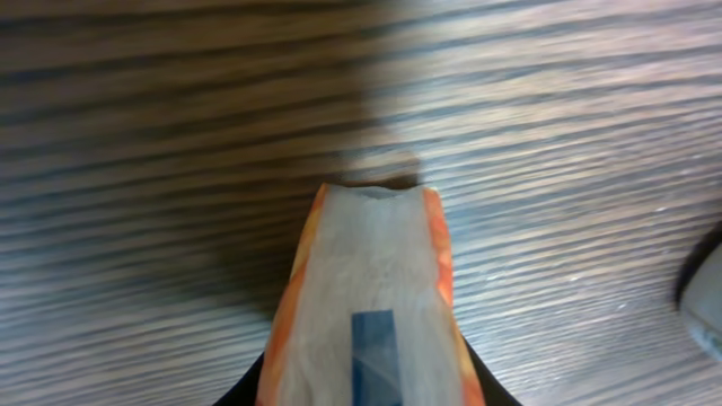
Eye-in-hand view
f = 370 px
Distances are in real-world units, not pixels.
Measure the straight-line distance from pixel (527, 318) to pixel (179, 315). Just about 9.7 centimeters.
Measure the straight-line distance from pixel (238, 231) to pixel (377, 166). Just about 3.2 centimeters.
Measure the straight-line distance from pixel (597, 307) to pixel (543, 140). Just about 6.8 centimeters.
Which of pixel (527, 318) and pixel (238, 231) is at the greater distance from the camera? Pixel (527, 318), I'd say.
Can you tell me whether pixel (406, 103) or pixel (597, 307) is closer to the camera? Pixel (406, 103), it seems.
